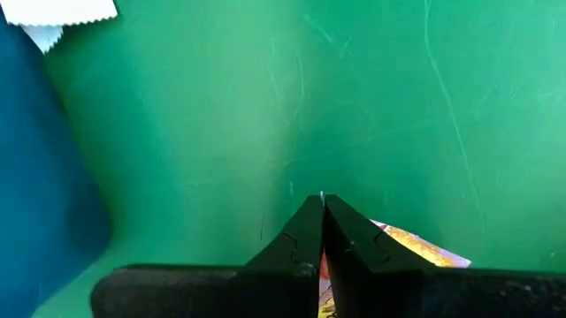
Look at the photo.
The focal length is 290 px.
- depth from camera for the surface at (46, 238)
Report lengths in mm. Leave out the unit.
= 105
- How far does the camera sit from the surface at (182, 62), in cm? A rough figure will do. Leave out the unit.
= 14
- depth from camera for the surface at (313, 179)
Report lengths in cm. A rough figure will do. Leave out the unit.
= 14
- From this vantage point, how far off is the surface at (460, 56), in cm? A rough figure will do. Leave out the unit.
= 13
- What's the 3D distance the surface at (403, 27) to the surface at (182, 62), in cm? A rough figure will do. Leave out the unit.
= 10
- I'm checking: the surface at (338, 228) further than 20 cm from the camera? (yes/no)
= No
